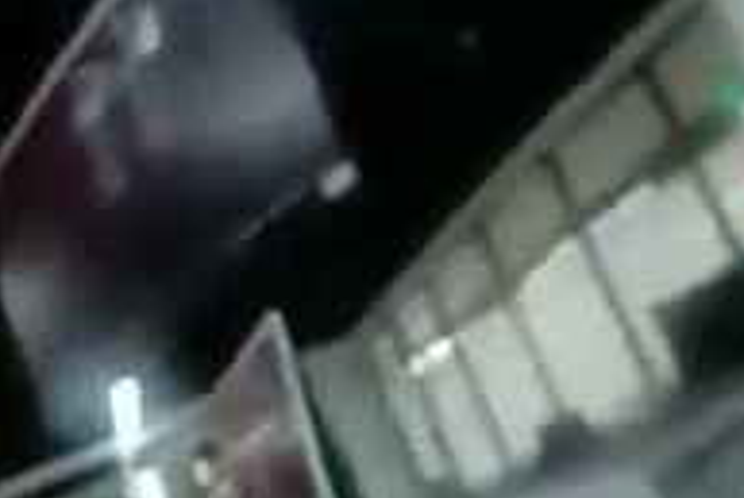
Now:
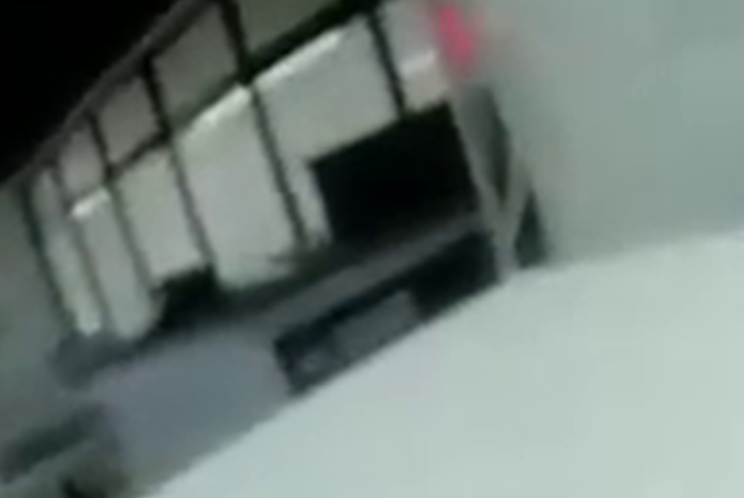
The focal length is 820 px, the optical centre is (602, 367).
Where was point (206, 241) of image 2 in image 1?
[555, 389]
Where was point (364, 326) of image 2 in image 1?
[734, 457]
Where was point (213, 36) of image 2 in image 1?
[542, 195]
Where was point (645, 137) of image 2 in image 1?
out of view
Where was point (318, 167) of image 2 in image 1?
[659, 313]
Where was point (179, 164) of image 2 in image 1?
[520, 318]
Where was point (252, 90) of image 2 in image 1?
[584, 243]
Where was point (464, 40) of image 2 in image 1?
out of view
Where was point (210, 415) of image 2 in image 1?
out of view
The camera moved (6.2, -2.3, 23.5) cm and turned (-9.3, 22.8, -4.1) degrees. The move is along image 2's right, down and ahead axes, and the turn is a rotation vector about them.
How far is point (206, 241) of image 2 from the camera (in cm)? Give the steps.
Match in image 1: (555, 389)
Lens distortion: too large to triangulate
Estimated depth ≈ 432.3 cm
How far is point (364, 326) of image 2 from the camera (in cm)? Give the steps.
Match in image 1: (734, 457)
Lens distortion: too large to triangulate
Estimated depth ≈ 218.1 cm
